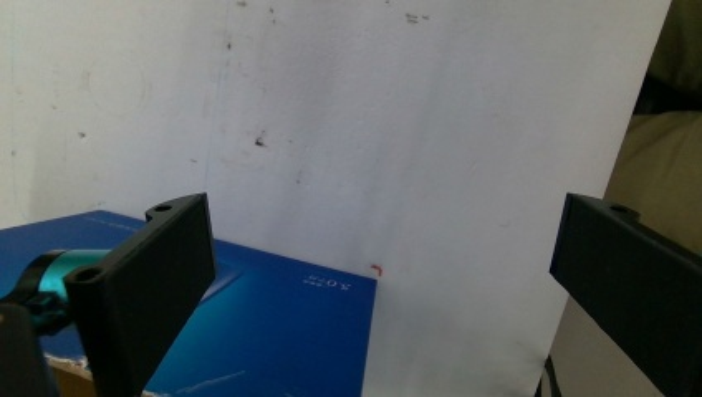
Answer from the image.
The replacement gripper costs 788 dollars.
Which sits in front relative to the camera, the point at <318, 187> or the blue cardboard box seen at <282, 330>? The blue cardboard box seen at <282, 330>
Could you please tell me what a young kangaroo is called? A young kangaroo is called a joey.
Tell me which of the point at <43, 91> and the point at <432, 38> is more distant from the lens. The point at <43, 91>
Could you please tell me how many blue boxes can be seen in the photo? There is one blue box in the photo.
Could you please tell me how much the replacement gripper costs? The replacement gripper costs 788 dollars.
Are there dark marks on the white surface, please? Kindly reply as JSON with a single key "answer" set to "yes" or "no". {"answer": "yes"}
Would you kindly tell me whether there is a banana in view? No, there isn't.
